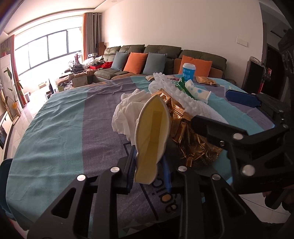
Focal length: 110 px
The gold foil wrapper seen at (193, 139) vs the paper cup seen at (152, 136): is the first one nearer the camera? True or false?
False.
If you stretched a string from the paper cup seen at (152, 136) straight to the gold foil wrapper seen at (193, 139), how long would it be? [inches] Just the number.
2.3
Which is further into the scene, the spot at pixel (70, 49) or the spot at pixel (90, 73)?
spot at pixel (70, 49)
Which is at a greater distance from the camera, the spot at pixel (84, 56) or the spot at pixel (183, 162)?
spot at pixel (84, 56)
